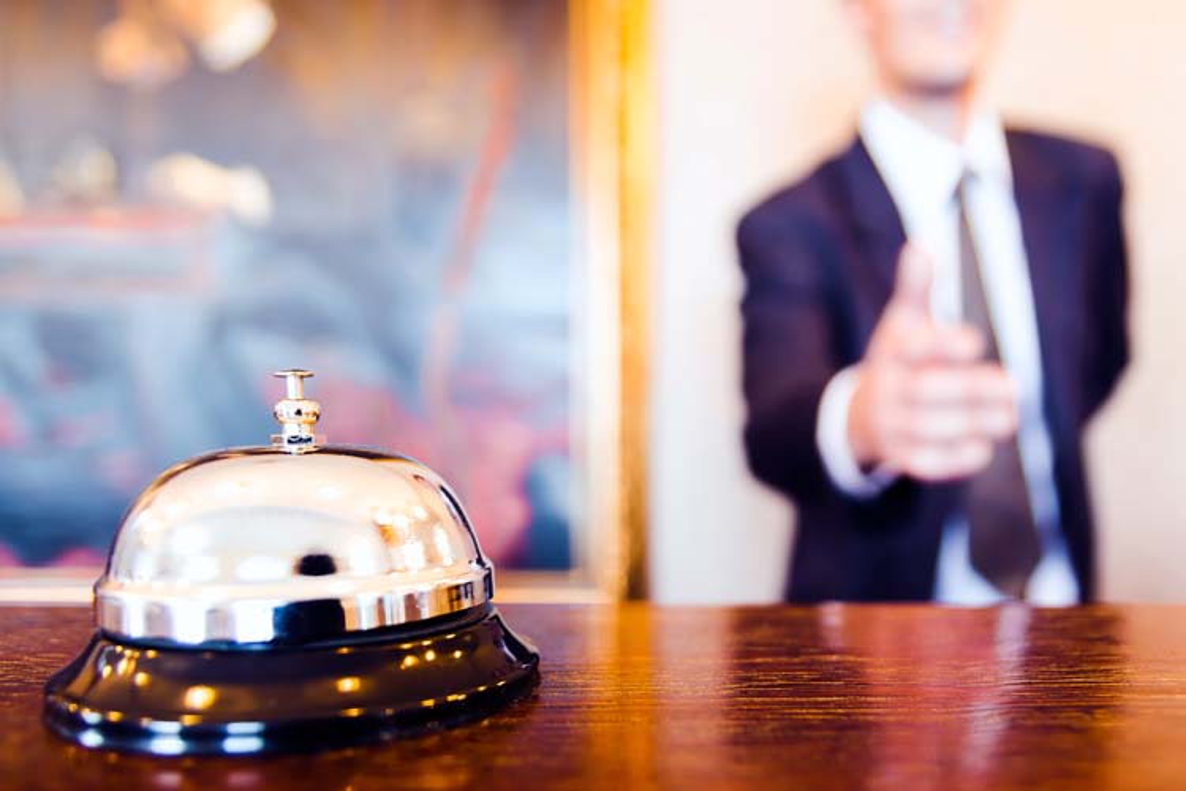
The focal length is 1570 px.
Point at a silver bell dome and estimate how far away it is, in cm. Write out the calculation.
Location: (288, 544)
Edge pixels: (108, 560), (472, 529)
Apparent size = √((472 − 108)² + (560 − 529)²) = 365 px
True size ≈ 6.4 cm
Distance = focal length × true size / apparent size = 1570 × 6.4 / 365 = 27.5 cm
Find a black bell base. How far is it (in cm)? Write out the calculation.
Location: (287, 688)
Edge pixels: (45, 712), (538, 669)
Apparent size = √((538 − 45)² + (712 − 669)²) = 495 px
True size ≈ 8.4 cm
Distance = focal length × true size / apparent size = 1570 × 8.4 / 495 = 26.6 cm
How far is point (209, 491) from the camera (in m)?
0.28
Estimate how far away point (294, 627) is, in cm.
26.8
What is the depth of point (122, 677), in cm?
26.9
